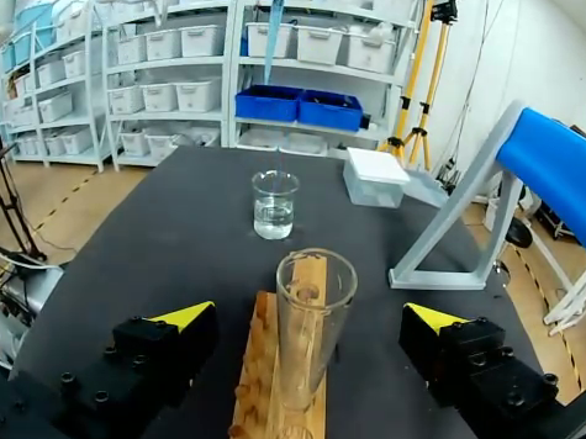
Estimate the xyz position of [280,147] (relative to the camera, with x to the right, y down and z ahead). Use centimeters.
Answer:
(-9.9, -55.5, 195.6)

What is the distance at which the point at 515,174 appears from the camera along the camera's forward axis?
0.571ft

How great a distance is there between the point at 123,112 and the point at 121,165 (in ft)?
2.013

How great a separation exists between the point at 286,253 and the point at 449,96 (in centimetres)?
235.7

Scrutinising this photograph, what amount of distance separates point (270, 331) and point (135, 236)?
264 millimetres

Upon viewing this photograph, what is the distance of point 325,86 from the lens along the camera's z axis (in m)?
2.001

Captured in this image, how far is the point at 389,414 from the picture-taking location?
186mm

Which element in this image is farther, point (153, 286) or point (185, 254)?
point (185, 254)

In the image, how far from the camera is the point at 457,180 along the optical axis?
2316mm

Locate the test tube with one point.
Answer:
(312, 297)

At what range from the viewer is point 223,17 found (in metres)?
1.596

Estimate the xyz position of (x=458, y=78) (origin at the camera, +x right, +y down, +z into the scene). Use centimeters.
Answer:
(146.2, -127.5, 173.5)

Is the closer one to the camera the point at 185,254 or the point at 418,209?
the point at 185,254

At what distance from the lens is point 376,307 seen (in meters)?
0.296

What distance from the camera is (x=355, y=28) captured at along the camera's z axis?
1.229m

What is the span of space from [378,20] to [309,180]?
148.1 cm

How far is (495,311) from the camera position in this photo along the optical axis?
281mm

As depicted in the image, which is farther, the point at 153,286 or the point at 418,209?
the point at 418,209
